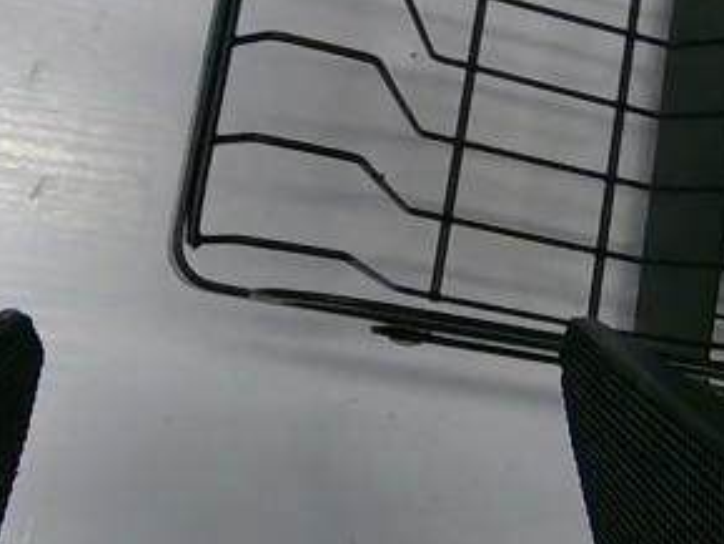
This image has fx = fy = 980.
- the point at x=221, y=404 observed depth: 13.3 inches.
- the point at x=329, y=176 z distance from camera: 13.7 inches.
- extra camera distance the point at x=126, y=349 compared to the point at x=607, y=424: 7.9 inches.
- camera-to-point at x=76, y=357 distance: 12.8 inches.
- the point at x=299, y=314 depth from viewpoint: 13.6 inches.
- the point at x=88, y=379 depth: 12.9 inches.
